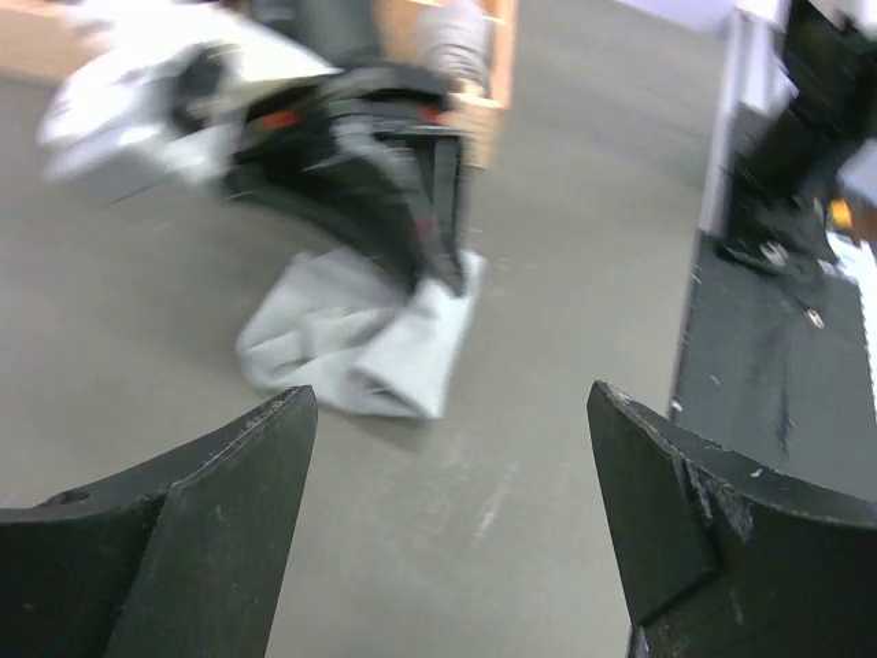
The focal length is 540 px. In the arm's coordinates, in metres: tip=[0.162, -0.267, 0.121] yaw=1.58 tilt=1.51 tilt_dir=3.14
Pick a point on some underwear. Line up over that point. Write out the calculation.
Underwear: at (359, 336)
Going straight down, the gripper lands at: (409, 519)
Gap right in the picture ≈ -0.031 m
Gap up in the picture ≈ 0.093 m
Picture right, in the arm's axes = (cos(yaw), sin(yaw)) = (cos(1.58), sin(1.58)) = (-0.009, 1.000)
Picture up, in the arm's axes = (-sin(yaw), cos(yaw)) = (-1.000, -0.009)
Move = gap right × picture right + gap up × picture up = -0.031 × (-0.009, 1.000) + 0.093 × (-1.000, -0.009) = (-0.093, -0.032) m
New position = tip + move = (0.162, -0.267) + (-0.093, -0.032) = (0.069, -0.299) m
Distance to move = √((-0.093)² + (-0.032)²) = 0.098 m
Lined up before moving (within 0.02 m)? 0.098 ≥ 0.02, so no
